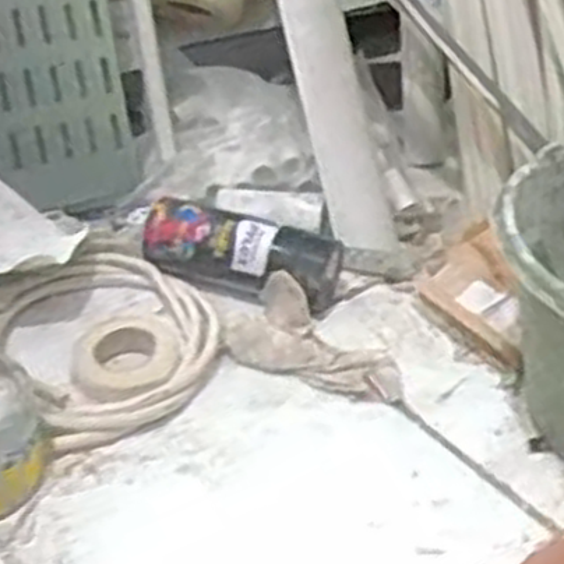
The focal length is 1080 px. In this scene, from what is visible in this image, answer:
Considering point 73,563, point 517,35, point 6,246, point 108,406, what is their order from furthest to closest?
point 517,35, point 6,246, point 108,406, point 73,563

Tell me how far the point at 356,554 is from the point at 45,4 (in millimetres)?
525

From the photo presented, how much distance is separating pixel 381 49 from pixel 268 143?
333 millimetres

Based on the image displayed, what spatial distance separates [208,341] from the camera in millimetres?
849

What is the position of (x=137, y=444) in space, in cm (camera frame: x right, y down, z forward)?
(-10.3, 11.6, 77.5)

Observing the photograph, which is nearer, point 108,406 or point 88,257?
point 108,406

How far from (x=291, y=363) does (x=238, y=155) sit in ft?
0.80

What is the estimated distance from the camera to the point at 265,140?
100.3cm

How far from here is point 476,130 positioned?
38.97 inches

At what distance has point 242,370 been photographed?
2.755 feet

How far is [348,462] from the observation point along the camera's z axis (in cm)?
76.7

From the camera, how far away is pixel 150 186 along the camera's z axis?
0.99m

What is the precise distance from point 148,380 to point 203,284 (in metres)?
0.14

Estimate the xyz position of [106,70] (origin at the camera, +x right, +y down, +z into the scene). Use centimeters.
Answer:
(-15.5, -18.7, 95.0)

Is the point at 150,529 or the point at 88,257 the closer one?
the point at 150,529

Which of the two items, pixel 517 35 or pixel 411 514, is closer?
pixel 411 514

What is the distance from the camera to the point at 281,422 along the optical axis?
79.7 cm

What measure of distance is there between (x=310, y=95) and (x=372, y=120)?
0.250ft

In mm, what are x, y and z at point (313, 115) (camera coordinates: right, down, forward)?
(30, -159, 1026)

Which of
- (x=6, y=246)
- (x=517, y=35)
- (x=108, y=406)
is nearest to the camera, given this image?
(x=108, y=406)

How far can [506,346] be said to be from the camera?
870mm

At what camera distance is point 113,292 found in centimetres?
91.8

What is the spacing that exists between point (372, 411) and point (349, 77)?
358 mm
